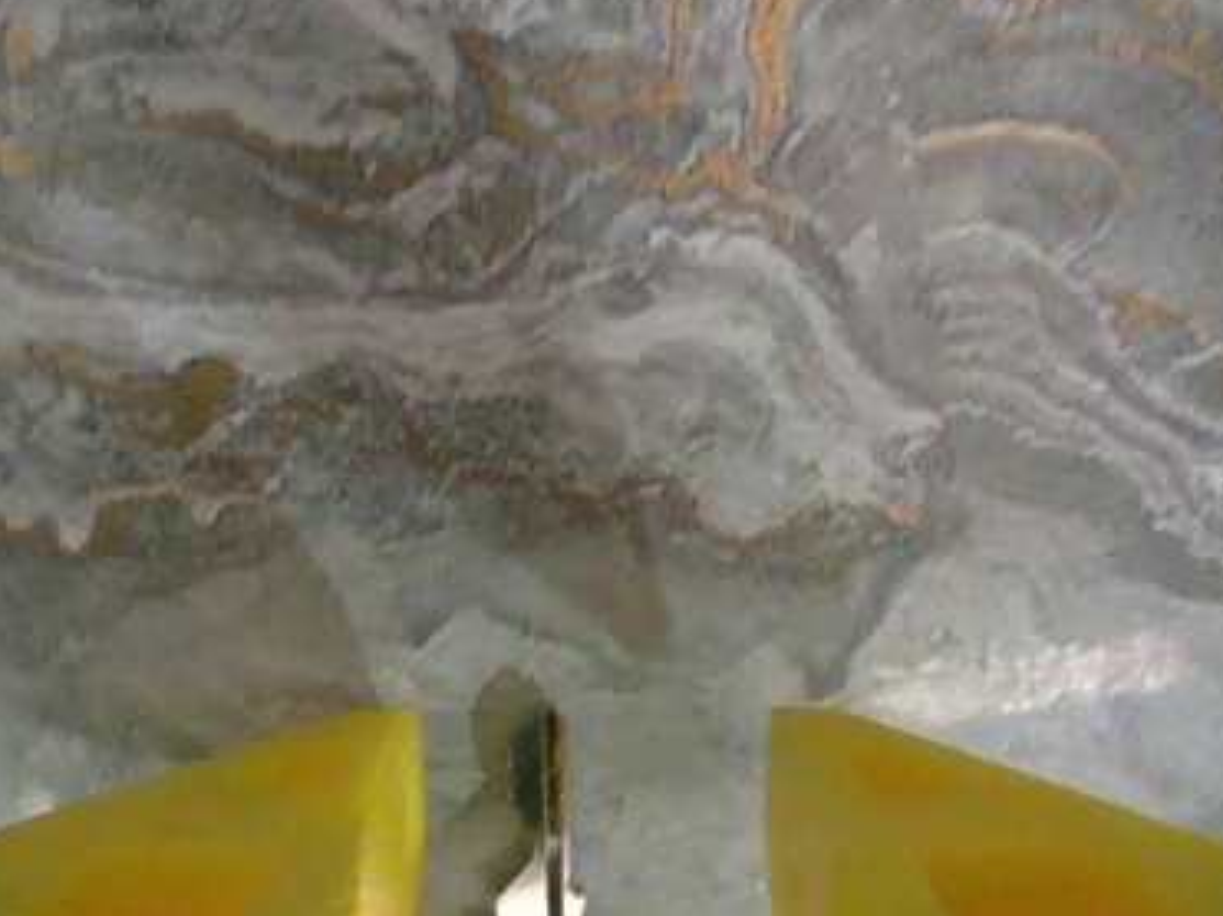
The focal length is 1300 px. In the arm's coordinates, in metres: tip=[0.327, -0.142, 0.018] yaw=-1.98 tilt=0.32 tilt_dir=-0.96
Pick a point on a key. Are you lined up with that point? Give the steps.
Key: pixel (542, 904)
Where the gripper would land: (585, 752)
Gap right in the picture: about -0.003 m
Gap up in the picture: about -0.012 m
Picture right, in the arm's axes = (cos(yaw), sin(yaw)) = (cos(-1.98), sin(-1.98)) = (-0.398, -0.917)
Picture up, in the arm's axes = (-sin(yaw), cos(yaw)) = (0.917, -0.398)
Move = gap right * picture right + gap up * picture up = -0.003 * (-0.398, -0.917) + (-0.012) * (0.917, -0.398) = (-0.010, 0.008) m
Goal = tip + move = (0.327, -0.142) + (-0.010, 0.008) = (0.317, -0.134) m
Length of the move = sqrt((-0.010)^2 + 0.008^2) = 0.013 m
Lined up (within 0.02 m)? 0.013 < 0.02, so yes
